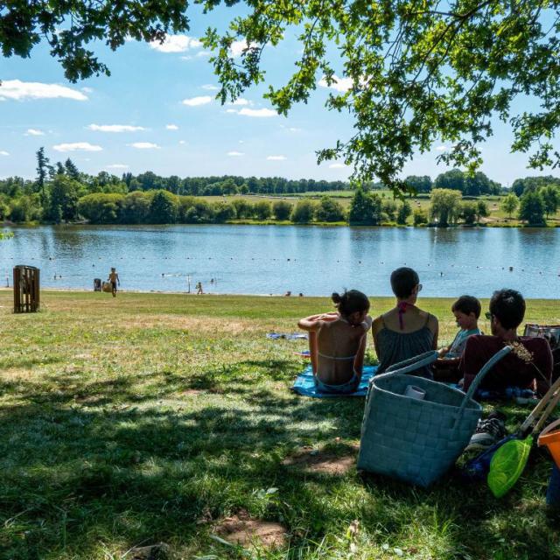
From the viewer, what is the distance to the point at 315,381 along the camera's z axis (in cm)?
621

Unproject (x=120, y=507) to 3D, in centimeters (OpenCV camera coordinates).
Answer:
(-90, 128, 301)

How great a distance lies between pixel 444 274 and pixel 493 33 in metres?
43.7

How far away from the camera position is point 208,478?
3.37 m

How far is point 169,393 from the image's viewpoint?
243 inches

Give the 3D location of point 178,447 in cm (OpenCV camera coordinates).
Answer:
(-78, 129, 411)

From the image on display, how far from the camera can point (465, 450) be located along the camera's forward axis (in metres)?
3.71

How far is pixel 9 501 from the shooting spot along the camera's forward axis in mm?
3025

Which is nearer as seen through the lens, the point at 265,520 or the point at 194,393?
the point at 265,520

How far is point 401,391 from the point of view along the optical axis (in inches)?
149

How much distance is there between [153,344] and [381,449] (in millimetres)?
7136

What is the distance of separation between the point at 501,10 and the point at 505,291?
6973 millimetres

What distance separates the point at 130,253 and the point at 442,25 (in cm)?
6545

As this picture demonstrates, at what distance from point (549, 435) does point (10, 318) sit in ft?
50.3

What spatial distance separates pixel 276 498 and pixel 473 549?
111 centimetres

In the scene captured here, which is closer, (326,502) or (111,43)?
(326,502)

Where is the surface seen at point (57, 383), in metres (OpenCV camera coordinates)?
(-2.76, 1.29, 6.62)

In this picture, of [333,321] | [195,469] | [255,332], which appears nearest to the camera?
[195,469]

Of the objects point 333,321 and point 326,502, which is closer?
point 326,502

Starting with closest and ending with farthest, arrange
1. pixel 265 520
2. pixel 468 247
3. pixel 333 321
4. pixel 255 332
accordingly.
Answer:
pixel 265 520 < pixel 333 321 < pixel 255 332 < pixel 468 247

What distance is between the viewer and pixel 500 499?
3135mm

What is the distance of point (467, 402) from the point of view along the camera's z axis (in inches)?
126

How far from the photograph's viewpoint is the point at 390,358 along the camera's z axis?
5.31m
